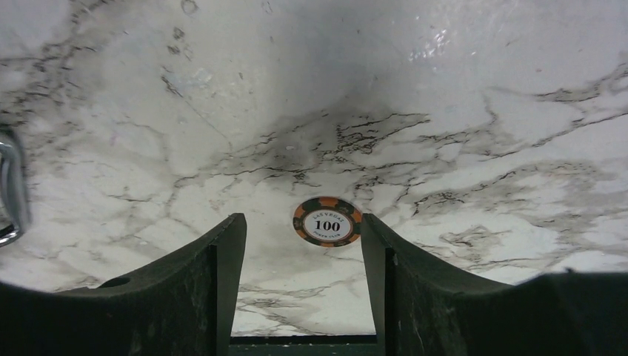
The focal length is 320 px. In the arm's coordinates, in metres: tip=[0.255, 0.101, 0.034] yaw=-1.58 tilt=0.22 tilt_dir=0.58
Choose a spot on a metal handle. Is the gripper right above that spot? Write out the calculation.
Metal handle: at (18, 222)
Spot straight below the gripper: (311, 186)
Gap right in the picture: about -0.192 m
Gap up in the picture: about -0.042 m
Picture right, in the arm's axes = (cos(yaw), sin(yaw)) = (cos(-1.58), sin(-1.58)) = (-0.009, -1.000)
Picture up, in the arm's axes = (-sin(yaw), cos(yaw)) = (1.000, -0.009)
Move = gap right * picture right + gap up * picture up = -0.192 * (-0.009, -1.000) + (-0.042) * (1.000, -0.009) = (-0.040, 0.192) m
New position = tip + move = (0.255, 0.101) + (-0.040, 0.192) = (0.215, 0.293) m
Length of the move = sqrt((-0.040)^2 + 0.192^2) = 0.196 m
Lined up (within 0.02 m)? 0.196 >= 0.02, so no
